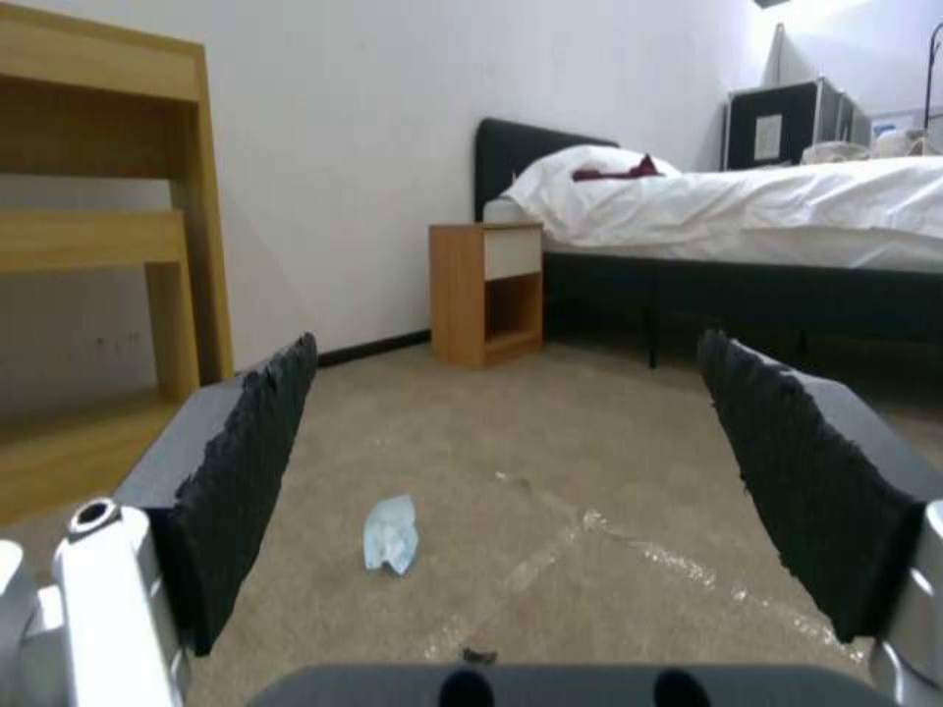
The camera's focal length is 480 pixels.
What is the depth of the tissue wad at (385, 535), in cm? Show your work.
True size: about 10.3 cm
Edges: (362, 535), (417, 535)
Size in the image = 417 - 362 = 55 px
Depth = focal length * true size / size in the image = 480 * 10.3 / 55 = 89.9 cm
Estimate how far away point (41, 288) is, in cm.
137.7
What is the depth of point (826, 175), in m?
1.46
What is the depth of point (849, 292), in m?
1.45
